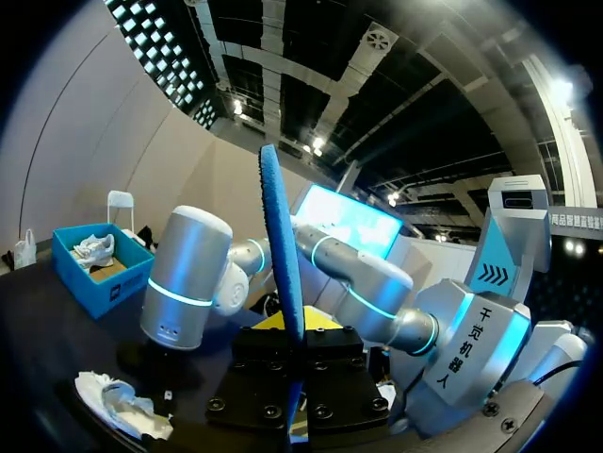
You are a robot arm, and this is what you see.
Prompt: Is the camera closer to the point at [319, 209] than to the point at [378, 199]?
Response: Yes

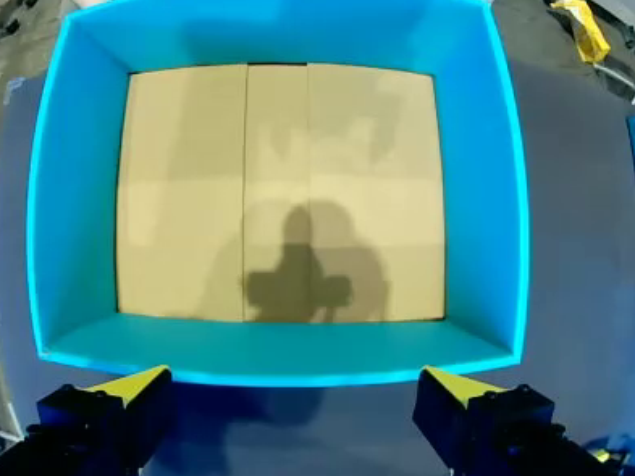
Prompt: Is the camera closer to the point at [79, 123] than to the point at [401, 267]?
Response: Yes

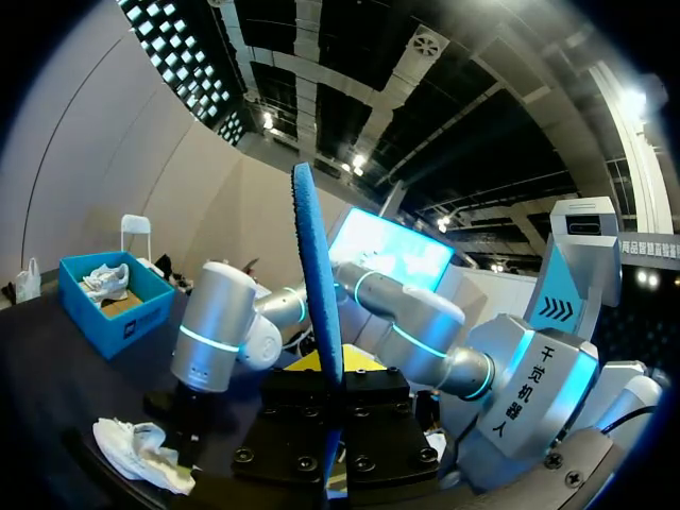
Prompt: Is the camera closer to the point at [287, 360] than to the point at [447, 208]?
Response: Yes

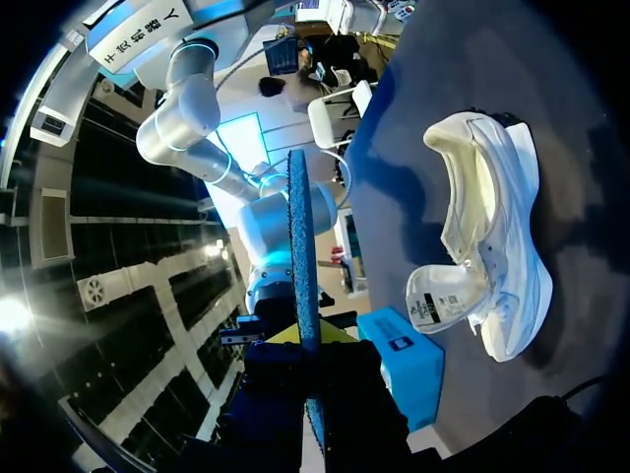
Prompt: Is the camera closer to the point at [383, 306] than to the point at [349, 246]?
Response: Yes

